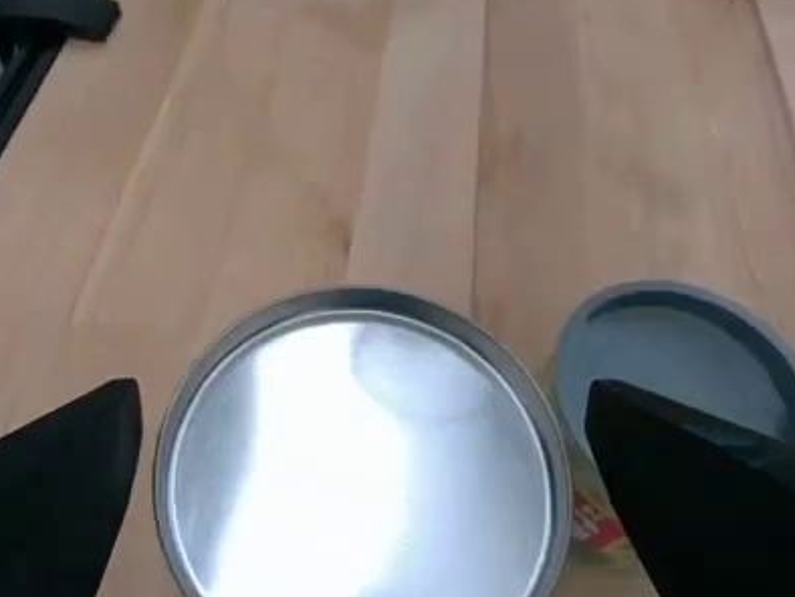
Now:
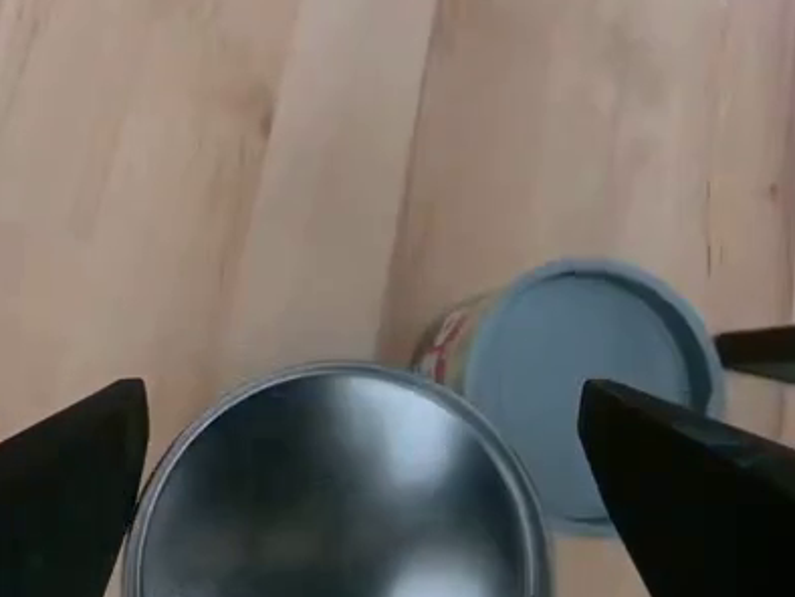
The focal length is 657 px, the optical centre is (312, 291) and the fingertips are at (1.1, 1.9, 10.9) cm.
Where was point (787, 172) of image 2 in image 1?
out of view
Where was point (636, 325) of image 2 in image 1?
[716, 344]
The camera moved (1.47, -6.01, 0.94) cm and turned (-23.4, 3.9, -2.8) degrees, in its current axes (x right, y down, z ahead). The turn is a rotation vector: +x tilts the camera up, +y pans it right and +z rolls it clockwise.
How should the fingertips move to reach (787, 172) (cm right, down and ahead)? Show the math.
Match in image 1: out of view, so can't triangulate
Depth ≈ 22.8 cm
Right of the camera ≈ 16.7 cm
Down from the camera ≈ -4.2 cm
Offset = (right, down, depth) - fingertips = (16.7, -4.2, 22.8) - (1.1, 1.9, 10.9) = (15.6, -6.1, 11.9) cm
Is that point where the fingertips would close? no
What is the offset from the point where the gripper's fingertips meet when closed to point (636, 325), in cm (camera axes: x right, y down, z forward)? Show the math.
Match in image 1: (716, 344)
Lens distortion: small
With the camera's turn undone = (716, 344) rotated by (23.4, -3.9, 2.8) degrees = (677, 90)
Disparity in y = 90 - 325 = -235 px
Pixels from centre = 90 - 291 = -201 px
Depth = (focal length × move down - pixels from centre × move ahead) / disparity = (657 × (-6.01) - (-201) × 0.94) / (-235) = (-3948.57 - (-188.94)) / (-235) = -3759.63 / (-235) = 16.0 cm
Right of the camera = (x - centre x) × depth / focal length = (636 - 312) × 16.0 / 657 = 7.9 cm
Down from the camera = (y - centre y) × depth / focal length = (325 - 291) × 16.0 / 657 = 0.8 cm
Offset = (right, down, depth) - fingertips = (7.9, 0.8, 16.0) - (1.1, 1.9, 10.9) = (6.8, -1.1, 5.1) cm
Is that point where the fingertips would close? no
